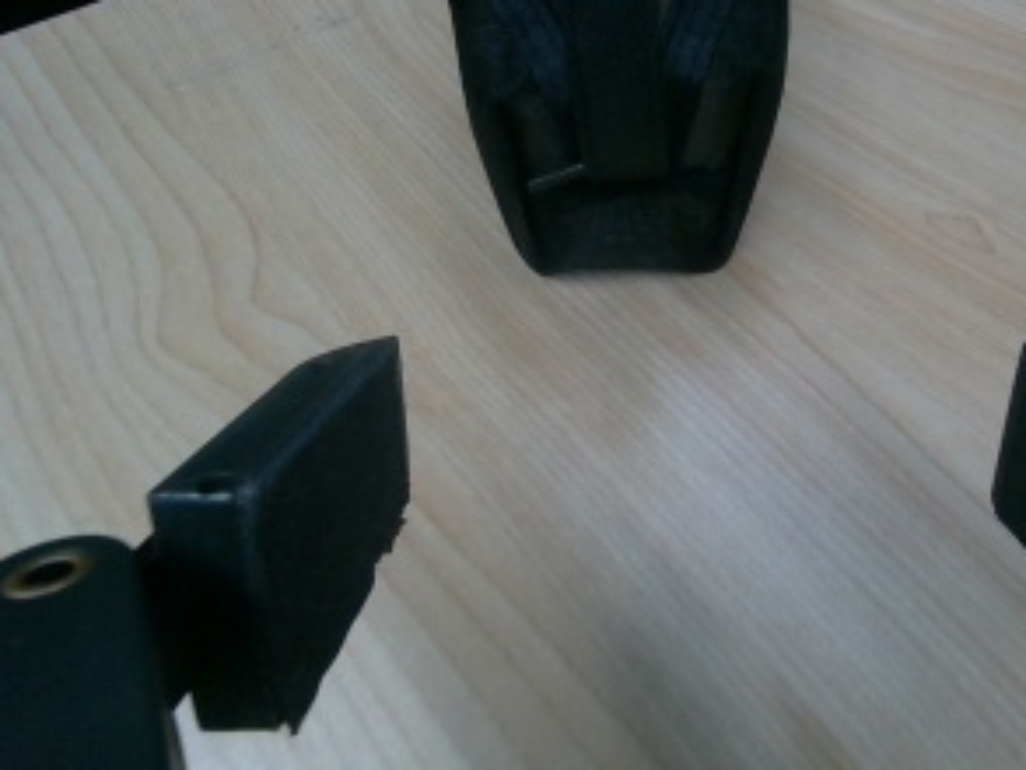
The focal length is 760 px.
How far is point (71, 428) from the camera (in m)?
0.183
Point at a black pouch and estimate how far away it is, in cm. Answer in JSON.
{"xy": [621, 96], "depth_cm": 15.5}
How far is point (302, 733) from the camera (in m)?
0.141
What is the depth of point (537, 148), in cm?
17.0
